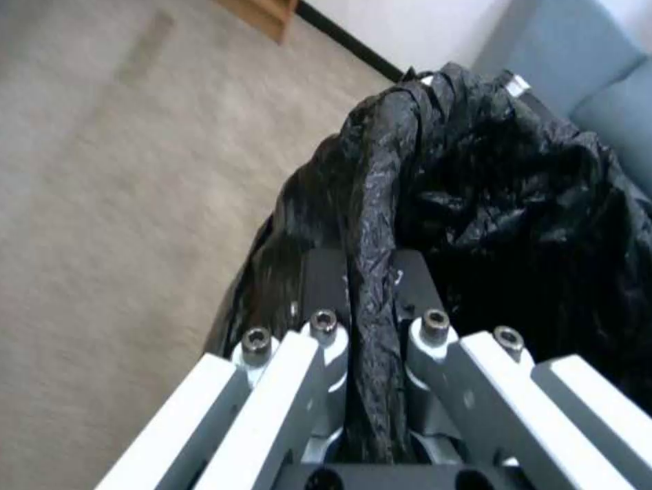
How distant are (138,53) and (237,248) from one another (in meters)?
0.396

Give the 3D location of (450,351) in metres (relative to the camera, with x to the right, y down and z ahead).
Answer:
(0.029, 0.019, 0.078)

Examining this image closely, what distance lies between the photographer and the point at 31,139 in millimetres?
447

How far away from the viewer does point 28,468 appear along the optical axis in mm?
284

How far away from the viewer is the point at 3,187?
396 mm

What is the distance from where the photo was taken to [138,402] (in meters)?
0.350

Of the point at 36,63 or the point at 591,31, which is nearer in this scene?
the point at 36,63

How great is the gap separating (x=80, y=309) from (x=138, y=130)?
0.896 feet

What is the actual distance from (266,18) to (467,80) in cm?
99.3

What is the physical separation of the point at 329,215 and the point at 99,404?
12.89 inches

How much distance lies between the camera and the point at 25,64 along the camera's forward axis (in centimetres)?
50.5

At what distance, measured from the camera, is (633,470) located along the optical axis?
0.180 feet

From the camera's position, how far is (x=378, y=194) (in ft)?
0.385

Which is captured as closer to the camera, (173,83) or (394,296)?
(394,296)

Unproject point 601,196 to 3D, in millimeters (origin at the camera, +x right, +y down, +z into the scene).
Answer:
(171, -22, 206)

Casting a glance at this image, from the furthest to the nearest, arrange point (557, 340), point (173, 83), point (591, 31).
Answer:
point (591, 31), point (173, 83), point (557, 340)

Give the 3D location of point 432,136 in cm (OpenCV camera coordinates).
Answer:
(5.2, -4.0, 16.3)

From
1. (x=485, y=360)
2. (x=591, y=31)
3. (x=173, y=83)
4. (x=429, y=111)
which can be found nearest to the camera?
(x=485, y=360)

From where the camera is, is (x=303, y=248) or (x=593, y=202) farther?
(x=593, y=202)

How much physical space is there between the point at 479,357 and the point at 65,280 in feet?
1.468

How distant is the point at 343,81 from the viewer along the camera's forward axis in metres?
1.177

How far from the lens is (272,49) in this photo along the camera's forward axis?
39.71 inches

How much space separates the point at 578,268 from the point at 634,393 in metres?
0.064
